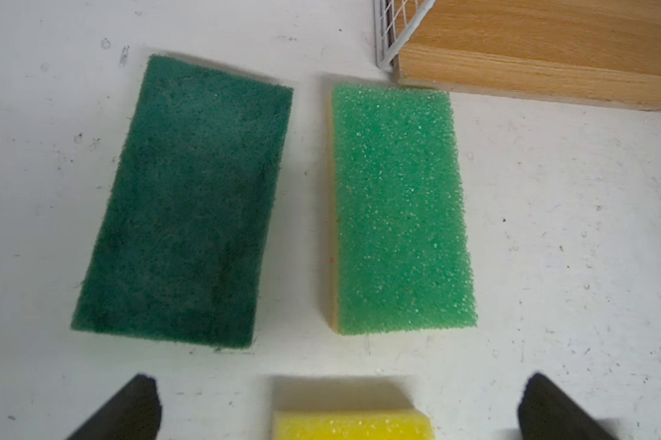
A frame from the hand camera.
**Question:** Would the robot find the shelved green sponge at (403, 264) too wide for its fingers, which open to 10 centimeters?
**Answer:** No.

**Question:** If the dark green sponge at (172, 274) were picked up and set down at the shelved green sponge at (403, 264), which way would it have moved across the image: left or right?
**Answer:** Right.

**Question:** Is the dark green sponge at (172, 274) narrow enough for a parallel gripper with a 9 centimeters stroke?
**Answer:** Yes.

